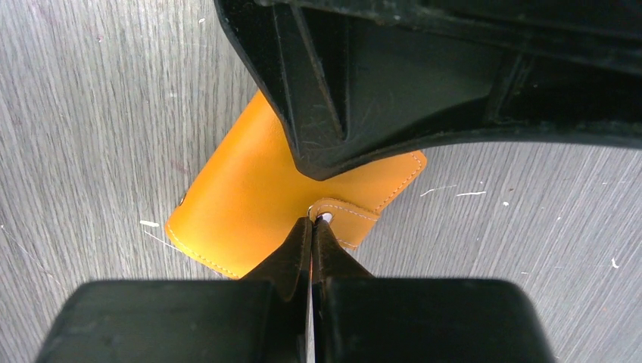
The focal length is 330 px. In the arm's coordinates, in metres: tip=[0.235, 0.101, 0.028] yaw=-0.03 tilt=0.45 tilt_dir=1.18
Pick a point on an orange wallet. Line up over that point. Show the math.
Orange wallet: at (250, 194)
Spot straight below the gripper: (303, 201)
Error right in the picture ≈ -0.026 m
Error up in the picture ≈ 0.017 m
Picture right, in the arm's axes = (cos(yaw), sin(yaw)) = (cos(-0.03), sin(-0.03)) = (1.000, -0.030)
Picture up, in the arm's axes = (-sin(yaw), cos(yaw)) = (0.030, 1.000)
Move = error right · picture right + error up · picture up = -0.026 · (1.000, -0.030) + 0.017 · (0.030, 1.000) = (-0.025, 0.018) m
Target = tip + move = (0.235, 0.101) + (-0.025, 0.018) = (0.210, 0.119) m
Length of the move = √((-0.025)² + 0.018²) = 0.031 m
Already lined up (within 0.02 m)? 0.031 ≥ 0.02, so no
